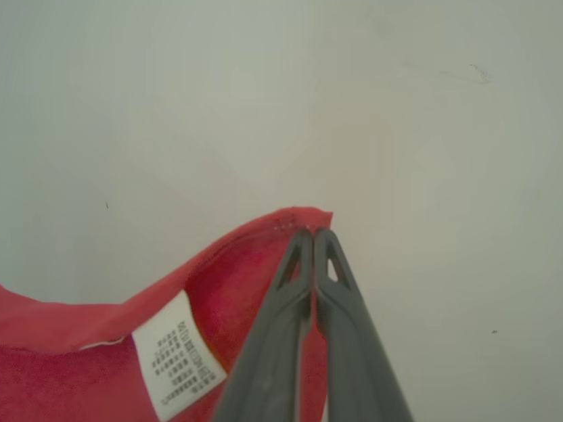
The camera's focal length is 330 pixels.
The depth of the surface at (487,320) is 39.0 centimeters.
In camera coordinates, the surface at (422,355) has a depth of 42.8 centimeters.
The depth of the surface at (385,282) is 43.1 centimeters.
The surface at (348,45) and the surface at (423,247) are 28.1 centimeters apart.
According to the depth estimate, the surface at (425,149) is 39.9 centimeters from the camera.
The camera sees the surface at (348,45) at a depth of 43.0 centimeters.
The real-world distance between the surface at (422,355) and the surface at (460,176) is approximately 25.2 centimeters.
